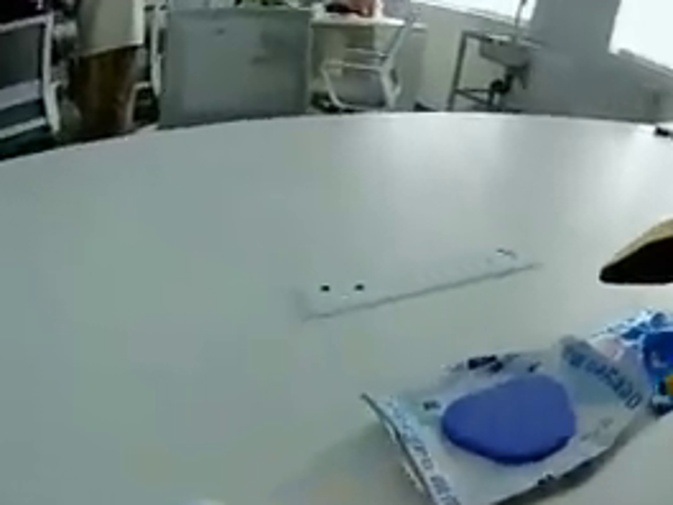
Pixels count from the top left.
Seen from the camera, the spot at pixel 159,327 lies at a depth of 0.448 m.
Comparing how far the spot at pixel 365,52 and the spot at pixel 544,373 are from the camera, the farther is the spot at pixel 365,52.
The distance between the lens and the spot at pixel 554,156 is 0.979 m.
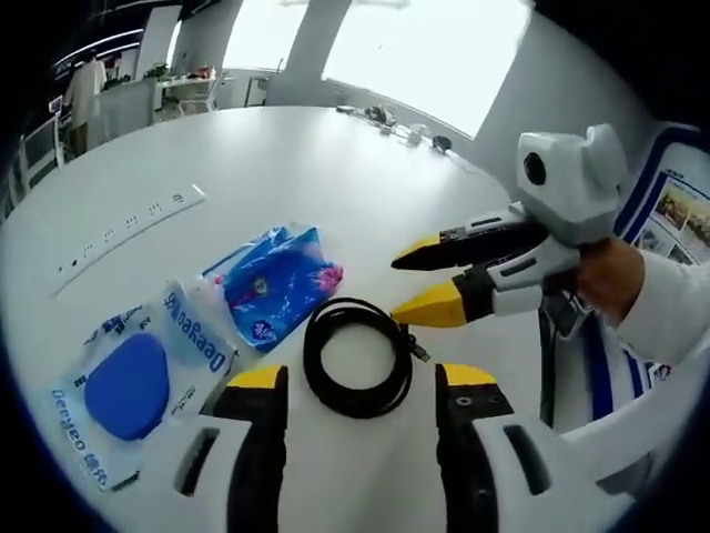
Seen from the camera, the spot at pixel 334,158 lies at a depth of 0.531 m.
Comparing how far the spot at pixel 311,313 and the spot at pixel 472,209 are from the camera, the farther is the spot at pixel 472,209.
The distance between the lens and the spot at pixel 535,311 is 0.364 m.
